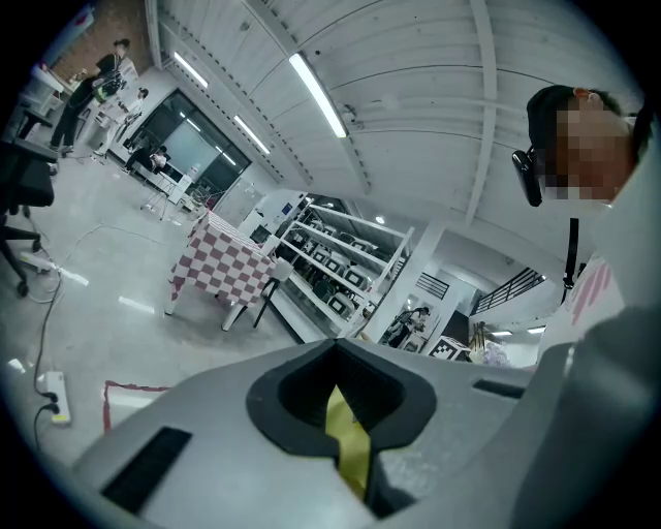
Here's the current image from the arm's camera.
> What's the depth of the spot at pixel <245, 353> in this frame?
1.16 meters
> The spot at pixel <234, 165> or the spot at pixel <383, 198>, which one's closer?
The spot at pixel <383, 198>
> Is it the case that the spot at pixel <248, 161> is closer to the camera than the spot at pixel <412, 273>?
No
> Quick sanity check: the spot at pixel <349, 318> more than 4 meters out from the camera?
No
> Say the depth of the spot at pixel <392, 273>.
2.00 meters
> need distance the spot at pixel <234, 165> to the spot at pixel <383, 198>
4.41 meters
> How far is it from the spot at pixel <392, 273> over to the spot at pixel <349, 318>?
0.82 meters
